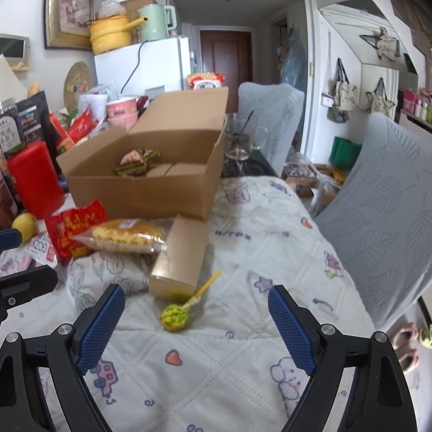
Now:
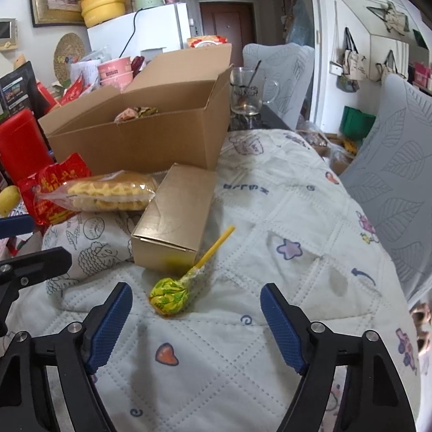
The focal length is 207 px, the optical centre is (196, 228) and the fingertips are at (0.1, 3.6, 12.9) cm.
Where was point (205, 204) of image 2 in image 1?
[202, 250]
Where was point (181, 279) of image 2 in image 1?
[183, 305]
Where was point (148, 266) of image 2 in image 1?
[158, 295]
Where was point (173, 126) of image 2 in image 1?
[178, 185]
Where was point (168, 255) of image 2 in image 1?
[175, 289]
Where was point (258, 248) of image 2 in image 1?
[240, 283]
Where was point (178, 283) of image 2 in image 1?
[181, 308]
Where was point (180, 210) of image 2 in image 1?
[183, 256]
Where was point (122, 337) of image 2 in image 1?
[138, 347]
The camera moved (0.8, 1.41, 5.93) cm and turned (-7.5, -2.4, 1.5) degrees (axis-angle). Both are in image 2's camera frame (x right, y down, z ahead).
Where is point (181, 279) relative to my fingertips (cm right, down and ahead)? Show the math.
In image 1: (183, 305)
Lens distortion: small
With the camera's turn undone = (183, 305) rotated by (7.5, 2.4, -1.5) degrees = (194, 276)
Disparity in x = 194 - 181 = 13 px
Pixels from centre = 194 - 196 = -2 px
Depth = (focal length * move right - pixels from centre * move ahead) / disparity = (207 * 0.8 - (-2) * 5.93) / 13 = (165.6 - (-11.86)) / 13 = 177.46 / 13 = 13.7 cm
Right of the camera: about -1.1 cm
Down from the camera: about 3.5 cm
From the fingertips = (right, down, depth) - fingertips = (-1.1, 3.5, 13.7) - (0.1, 3.6, 12.9) = (-1.2, -0.1, 0.8) cm
Would the fingertips close on that exact spot? maybe
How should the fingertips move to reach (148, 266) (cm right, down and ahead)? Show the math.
In image 1: (158, 295)
Lens distortion: small
With the camera's turn undone = (158, 295) rotated by (7.5, 2.4, -1.5) degrees = (169, 267)
Disparity in x = 169 - 148 = 21 px
Pixels from centre = 169 - 196 = -27 px
Depth = (focal length * move right - pixels from centre * move ahead) / disparity = (207 * 0.8 - (-27) * 5.93) / 21 = (165.6 - (-160.11)) / 21 = 325.71 / 21 = 15.5 cm
Right of the camera = (x - centre x) * depth / focal length = (148 - 196) * 15.5 / 207 = -3.6 cm
Down from the camera = (y - centre y) * depth / focal length = (266 - 228) * 15.5 / 207 = 2.8 cm
From the fingertips = (right, down, depth) - fingertips = (-3.6, 2.8, 15.5) - (0.1, 3.6, 12.9) = (-3.7, -0.8, 2.6) cm
Would the fingertips close on that exact spot? no
